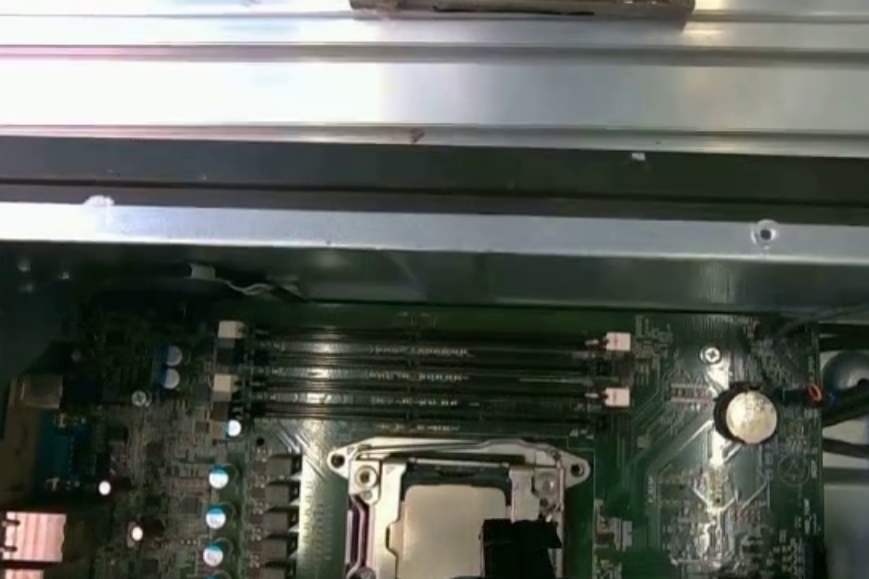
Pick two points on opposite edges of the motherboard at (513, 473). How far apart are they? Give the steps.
Actual size ≈ 31.0 cm
Endpoints: (22, 500), (819, 457)
Size in pixels = √((819 - 22)² + (500 - 457)²) = 798 px
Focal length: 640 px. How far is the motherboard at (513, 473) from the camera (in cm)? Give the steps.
Depth = focal length · actual size / size in pixels = 640 · 31.0 / 798 = 24.9 cm
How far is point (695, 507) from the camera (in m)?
0.249
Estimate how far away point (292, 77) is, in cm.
30.1
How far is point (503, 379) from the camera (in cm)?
25.5
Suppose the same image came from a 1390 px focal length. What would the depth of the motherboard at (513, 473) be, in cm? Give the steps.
Depth = focal length · actual size / size in pixels = 1390 · 31.0 / 798 = 54.0 cm
